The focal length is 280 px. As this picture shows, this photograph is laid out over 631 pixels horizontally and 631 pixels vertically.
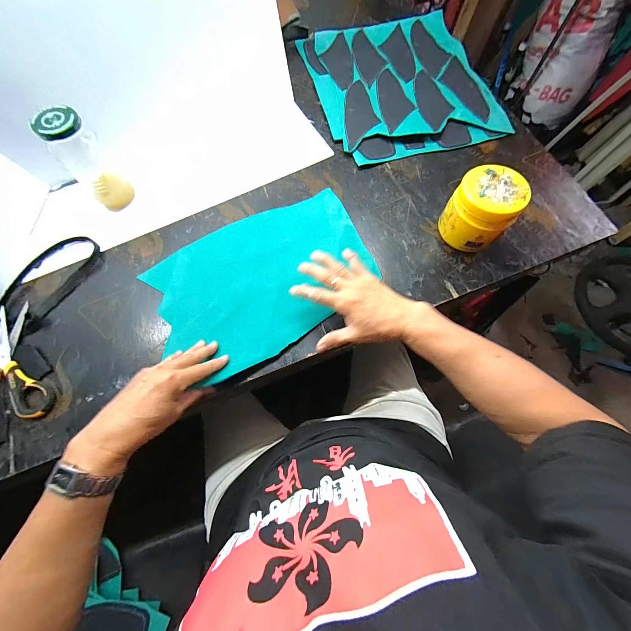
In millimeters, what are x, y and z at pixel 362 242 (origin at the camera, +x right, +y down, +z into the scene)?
(81, -125, 473)

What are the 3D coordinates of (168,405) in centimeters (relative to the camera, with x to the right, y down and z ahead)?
(-16.8, 10.3, 31.5)

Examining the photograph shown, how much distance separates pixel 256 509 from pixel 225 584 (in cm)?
8.8

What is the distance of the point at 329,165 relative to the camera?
21.01 inches

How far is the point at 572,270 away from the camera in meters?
1.277

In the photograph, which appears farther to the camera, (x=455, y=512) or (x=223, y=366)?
(x=223, y=366)

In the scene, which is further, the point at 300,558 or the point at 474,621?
the point at 300,558

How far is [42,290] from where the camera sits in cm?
44.1

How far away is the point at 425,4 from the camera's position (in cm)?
139.2

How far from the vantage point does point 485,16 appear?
1.219 meters

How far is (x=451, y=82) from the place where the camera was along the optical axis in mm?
591

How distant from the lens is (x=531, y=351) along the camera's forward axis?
43.21 inches

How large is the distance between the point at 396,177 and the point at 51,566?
0.679 m

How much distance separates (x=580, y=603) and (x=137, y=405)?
0.360 m

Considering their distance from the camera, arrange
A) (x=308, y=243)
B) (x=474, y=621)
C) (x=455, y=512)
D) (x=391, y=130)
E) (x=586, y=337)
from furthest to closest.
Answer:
1. (x=586, y=337)
2. (x=391, y=130)
3. (x=308, y=243)
4. (x=455, y=512)
5. (x=474, y=621)

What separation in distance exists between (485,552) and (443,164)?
58.7 centimetres

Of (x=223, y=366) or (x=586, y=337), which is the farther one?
(x=586, y=337)

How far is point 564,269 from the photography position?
49.09 inches

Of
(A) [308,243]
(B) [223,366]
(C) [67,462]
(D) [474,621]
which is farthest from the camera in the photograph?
(A) [308,243]

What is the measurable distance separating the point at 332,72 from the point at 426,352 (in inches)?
25.44

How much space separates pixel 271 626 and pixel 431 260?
0.466m

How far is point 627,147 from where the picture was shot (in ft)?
3.614

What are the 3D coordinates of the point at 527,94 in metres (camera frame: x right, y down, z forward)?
(1.090, -1.137, 1.419)
